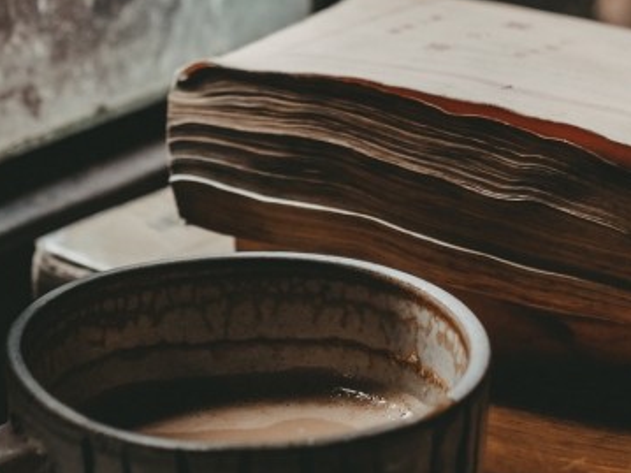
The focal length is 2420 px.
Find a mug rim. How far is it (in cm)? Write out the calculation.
Location: (234, 259)
Endpoints: (6, 357), (487, 340)
Span in the image = √((487 − 6)² + (357 − 340)²) = 481 px
Real span ≈ 9.5 cm
Distance from the camera = focal length × real span ÷ span in the image = 2420 × 9.5 ÷ 481 = 47.8 cm
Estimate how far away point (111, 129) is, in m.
0.672
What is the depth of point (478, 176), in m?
0.529
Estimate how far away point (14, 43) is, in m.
0.633
